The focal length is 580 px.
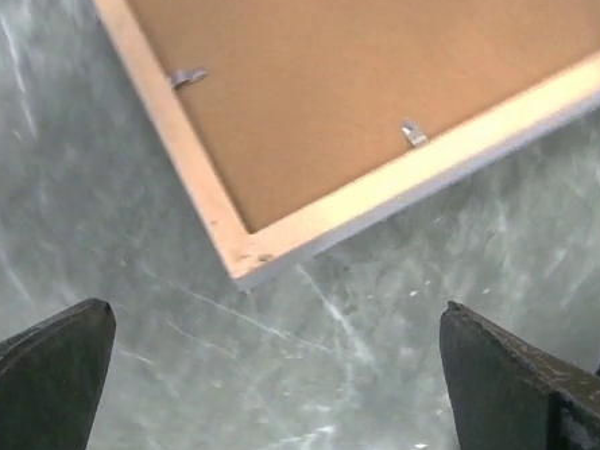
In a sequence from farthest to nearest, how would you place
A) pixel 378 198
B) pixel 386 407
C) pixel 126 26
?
pixel 386 407, pixel 126 26, pixel 378 198

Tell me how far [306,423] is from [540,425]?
269 millimetres

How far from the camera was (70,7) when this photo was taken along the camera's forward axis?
0.368m

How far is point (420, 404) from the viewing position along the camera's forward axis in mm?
340

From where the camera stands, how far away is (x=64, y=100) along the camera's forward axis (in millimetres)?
360

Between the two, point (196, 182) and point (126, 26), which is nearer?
point (196, 182)

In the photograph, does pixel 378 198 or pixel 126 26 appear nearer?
pixel 378 198

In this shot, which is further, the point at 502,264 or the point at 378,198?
the point at 502,264

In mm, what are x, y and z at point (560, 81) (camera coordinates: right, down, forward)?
(116, -64, 260)

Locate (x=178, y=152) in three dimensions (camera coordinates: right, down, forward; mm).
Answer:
(-54, -32, 259)

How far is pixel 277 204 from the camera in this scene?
10.33 inches

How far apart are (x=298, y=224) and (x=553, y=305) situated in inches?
7.56

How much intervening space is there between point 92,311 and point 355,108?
0.180 metres

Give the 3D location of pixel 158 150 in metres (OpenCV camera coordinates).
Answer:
(-0.087, -0.046, 0.357)

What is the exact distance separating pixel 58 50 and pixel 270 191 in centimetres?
19.5

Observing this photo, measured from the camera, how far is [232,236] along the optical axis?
0.796 feet

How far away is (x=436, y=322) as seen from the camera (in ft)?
1.137

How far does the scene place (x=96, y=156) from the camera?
0.356 m

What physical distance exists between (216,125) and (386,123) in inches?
3.16

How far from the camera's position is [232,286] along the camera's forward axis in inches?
13.68

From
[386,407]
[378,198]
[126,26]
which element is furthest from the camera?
[386,407]

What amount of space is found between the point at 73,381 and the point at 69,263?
246 millimetres

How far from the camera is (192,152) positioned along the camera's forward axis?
0.848ft
